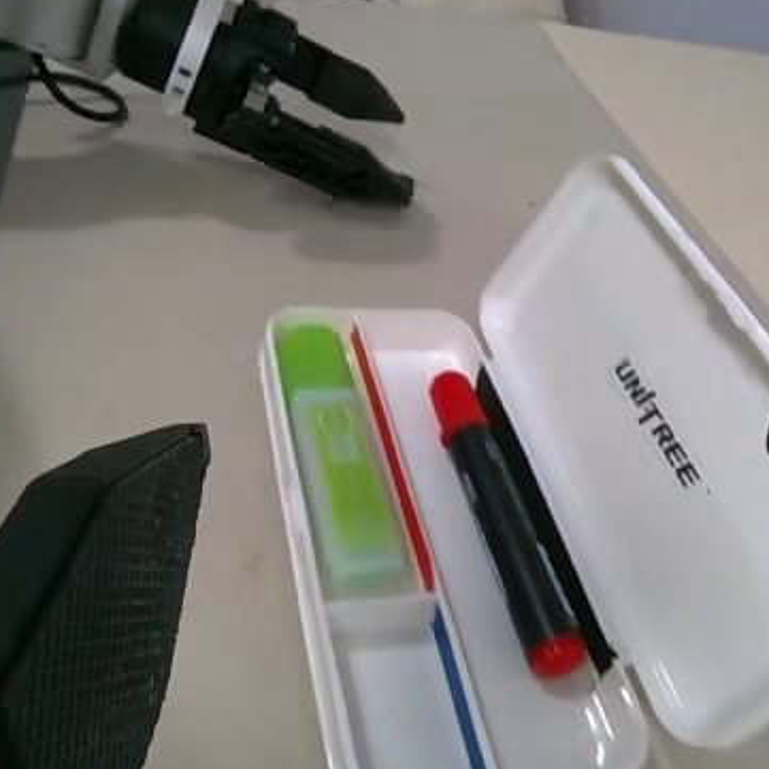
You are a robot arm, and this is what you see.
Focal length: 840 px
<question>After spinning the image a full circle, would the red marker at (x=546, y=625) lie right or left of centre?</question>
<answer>right</answer>
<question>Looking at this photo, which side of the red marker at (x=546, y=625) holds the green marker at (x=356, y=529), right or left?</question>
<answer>left</answer>
